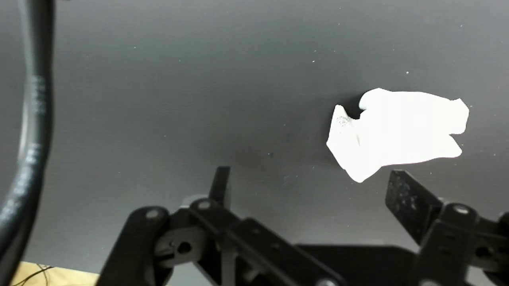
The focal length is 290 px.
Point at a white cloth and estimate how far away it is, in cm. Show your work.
Pixel: (408, 121)
Endpoints: (328, 146), (468, 109)
Size in pixels = √((468 − 328)² + (146 − 109)²) = 145 px
Real size ≈ 19.1 cm
Depth = focal length × real size ÷ size in pixels = 290 × 19.1 ÷ 145 = 38.2 cm
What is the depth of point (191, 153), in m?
0.459
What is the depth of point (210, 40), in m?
0.383
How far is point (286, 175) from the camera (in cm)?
46.2
